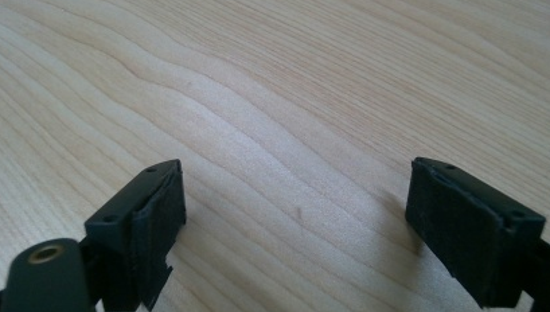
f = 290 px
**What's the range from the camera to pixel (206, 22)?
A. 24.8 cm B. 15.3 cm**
B

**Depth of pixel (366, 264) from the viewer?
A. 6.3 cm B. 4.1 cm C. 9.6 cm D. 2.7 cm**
C

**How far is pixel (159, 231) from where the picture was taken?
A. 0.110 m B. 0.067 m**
B

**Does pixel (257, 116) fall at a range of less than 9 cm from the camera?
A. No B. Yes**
A

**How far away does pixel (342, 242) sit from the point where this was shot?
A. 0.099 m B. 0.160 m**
A

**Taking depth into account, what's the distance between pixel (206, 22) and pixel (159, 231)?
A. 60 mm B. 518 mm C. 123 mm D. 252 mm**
C

